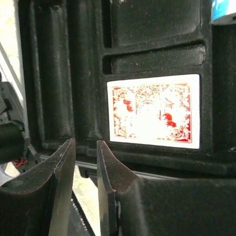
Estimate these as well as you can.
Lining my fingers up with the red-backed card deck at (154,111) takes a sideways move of 0.064 m right.
